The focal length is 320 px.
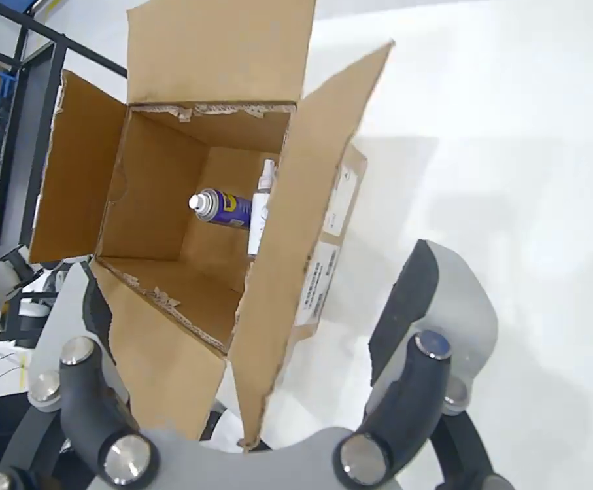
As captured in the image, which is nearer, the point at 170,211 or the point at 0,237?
the point at 170,211

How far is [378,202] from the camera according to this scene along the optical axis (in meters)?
0.384

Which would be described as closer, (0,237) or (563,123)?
(563,123)

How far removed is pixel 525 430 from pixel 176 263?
48.1 centimetres

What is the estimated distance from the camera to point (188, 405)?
0.954 ft

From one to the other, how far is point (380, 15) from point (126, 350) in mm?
517

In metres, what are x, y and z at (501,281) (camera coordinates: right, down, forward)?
(0.190, 0.035, 0.316)

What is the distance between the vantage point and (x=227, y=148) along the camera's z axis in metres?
0.512

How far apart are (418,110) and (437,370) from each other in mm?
358

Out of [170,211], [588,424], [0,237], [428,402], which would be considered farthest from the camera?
[0,237]

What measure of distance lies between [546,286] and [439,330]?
0.284 meters

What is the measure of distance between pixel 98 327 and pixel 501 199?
0.349 meters

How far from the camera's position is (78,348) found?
7.2cm

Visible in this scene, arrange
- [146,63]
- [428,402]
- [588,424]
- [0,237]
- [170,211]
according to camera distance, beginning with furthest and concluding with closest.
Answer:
[0,237], [170,211], [146,63], [588,424], [428,402]

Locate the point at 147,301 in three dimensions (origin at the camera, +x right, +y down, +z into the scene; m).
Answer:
(-0.172, 0.067, 0.353)

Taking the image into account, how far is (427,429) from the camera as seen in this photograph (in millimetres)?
68

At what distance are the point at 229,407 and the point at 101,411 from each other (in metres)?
0.470

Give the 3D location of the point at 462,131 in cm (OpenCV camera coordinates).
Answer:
(17.3, -11.7, 33.9)

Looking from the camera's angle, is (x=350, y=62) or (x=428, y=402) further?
(x=350, y=62)

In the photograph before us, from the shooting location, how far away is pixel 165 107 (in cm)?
37.3

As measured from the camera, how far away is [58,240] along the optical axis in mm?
390

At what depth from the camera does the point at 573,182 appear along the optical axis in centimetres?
28.9

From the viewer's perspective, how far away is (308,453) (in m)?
0.063
